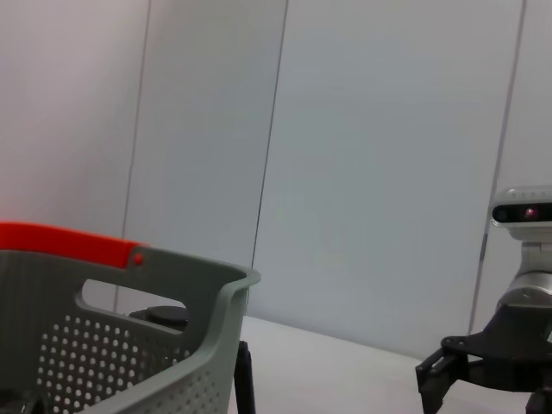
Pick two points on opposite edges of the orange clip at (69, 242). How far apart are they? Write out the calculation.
Physical size ≈ 2.4 cm
Endpoints: (67, 257), (71, 229)
Apparent size = √((71 − 67)² + (257 − 229)²) = 28 px
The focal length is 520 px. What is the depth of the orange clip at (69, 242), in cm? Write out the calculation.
Depth = focal length × physical size ÷ apparent size = 520 × 2.4 ÷ 28 = 44.6 cm
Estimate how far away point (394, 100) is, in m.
0.868
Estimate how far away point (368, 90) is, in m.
0.884
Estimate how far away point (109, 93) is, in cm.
57.6
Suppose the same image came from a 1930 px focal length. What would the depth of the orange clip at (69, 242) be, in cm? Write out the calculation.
Depth = focal length × physical size ÷ apparent size = 1930 × 2.4 ÷ 28 = 165.4 cm
